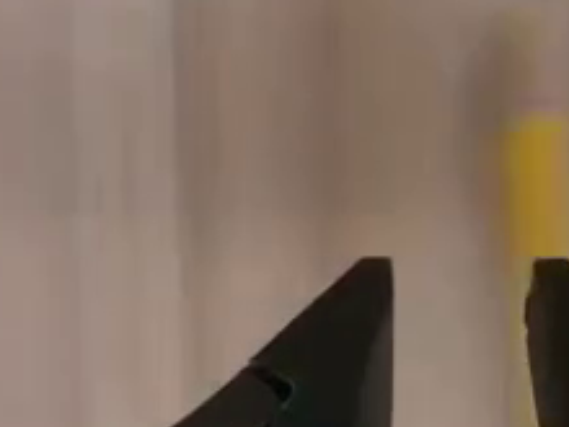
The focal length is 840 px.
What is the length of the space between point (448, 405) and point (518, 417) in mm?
12

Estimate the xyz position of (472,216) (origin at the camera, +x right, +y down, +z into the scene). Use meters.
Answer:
(0.028, 0.000, 0.123)

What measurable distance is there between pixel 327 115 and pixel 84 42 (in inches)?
1.33

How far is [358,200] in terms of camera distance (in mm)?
122

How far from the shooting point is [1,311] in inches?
5.11

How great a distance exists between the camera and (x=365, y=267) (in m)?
0.102

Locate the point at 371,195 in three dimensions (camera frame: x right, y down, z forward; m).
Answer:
(0.013, -0.003, 0.122)

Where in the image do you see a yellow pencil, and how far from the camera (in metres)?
(539, 182), 0.121 metres

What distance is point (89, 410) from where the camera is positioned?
5.36 inches

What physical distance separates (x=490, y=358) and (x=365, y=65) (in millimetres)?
51

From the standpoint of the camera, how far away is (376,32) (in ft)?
0.370

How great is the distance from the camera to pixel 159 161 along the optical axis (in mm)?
121

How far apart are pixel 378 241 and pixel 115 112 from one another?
0.137 feet

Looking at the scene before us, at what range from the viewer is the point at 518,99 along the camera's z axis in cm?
11.6

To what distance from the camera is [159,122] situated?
0.118 metres
